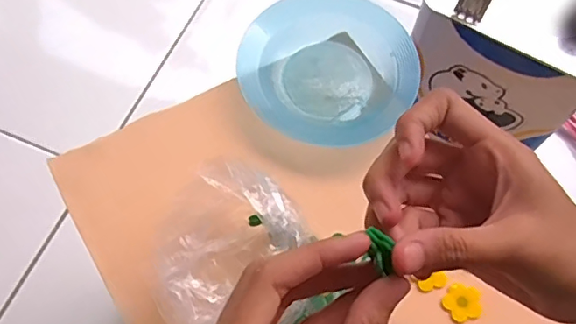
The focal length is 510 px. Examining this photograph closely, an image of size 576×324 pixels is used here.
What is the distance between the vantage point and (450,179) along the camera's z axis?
23.6 cm

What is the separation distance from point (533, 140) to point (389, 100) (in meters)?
0.20

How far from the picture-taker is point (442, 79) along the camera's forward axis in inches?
19.28

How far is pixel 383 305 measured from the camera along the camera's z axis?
0.20 metres

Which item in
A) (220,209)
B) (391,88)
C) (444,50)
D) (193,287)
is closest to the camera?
(193,287)

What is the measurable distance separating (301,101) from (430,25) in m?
0.16

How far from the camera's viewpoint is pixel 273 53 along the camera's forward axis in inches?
15.24

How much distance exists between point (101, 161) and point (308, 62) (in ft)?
0.54

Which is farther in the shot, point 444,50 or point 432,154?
point 444,50

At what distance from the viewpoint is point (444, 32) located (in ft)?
1.46

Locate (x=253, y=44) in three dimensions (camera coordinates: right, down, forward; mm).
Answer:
(-25, -87, 377)

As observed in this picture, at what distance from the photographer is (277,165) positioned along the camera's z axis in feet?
1.19

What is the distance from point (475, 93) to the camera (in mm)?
482

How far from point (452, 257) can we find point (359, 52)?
23.5 cm

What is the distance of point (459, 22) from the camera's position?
0.43 m

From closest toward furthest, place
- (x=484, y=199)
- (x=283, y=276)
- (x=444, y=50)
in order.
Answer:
(x=283, y=276) < (x=484, y=199) < (x=444, y=50)

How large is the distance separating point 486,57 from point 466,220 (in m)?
0.25

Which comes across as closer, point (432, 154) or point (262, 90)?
point (432, 154)

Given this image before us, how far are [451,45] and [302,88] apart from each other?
0.16 metres

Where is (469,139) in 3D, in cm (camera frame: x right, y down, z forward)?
(8.0, -1.0, 22.3)

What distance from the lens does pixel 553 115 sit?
1.468 ft

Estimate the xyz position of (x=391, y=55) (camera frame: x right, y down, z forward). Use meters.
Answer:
(0.078, -0.080, 0.382)
